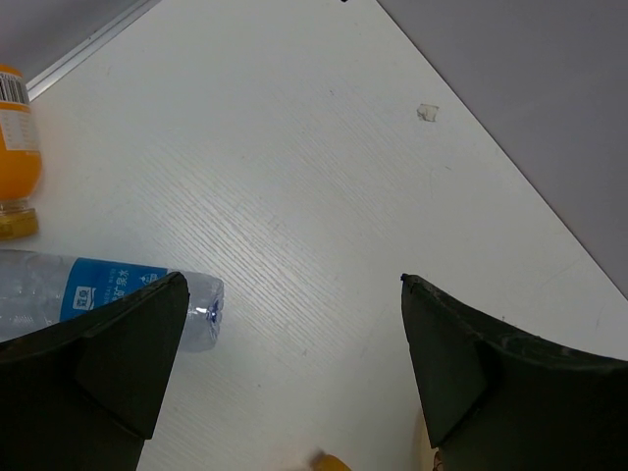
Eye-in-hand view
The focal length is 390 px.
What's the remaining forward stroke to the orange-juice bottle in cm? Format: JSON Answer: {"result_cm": 12.5}
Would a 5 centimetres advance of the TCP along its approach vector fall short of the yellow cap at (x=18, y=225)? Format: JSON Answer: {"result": true}
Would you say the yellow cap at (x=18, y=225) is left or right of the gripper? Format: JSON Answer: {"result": "left"}
